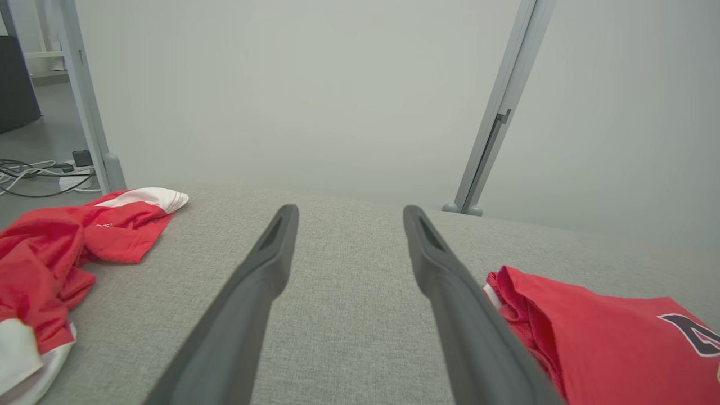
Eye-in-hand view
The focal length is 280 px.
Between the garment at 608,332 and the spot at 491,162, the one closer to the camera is the garment at 608,332.
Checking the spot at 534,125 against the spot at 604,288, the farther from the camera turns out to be the spot at 534,125.
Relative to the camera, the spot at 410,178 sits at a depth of 71.8 cm.
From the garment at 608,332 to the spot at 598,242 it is 29.8 cm.
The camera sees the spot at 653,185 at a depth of 67.7 cm.
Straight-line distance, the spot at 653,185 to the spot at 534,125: 38.2 cm.
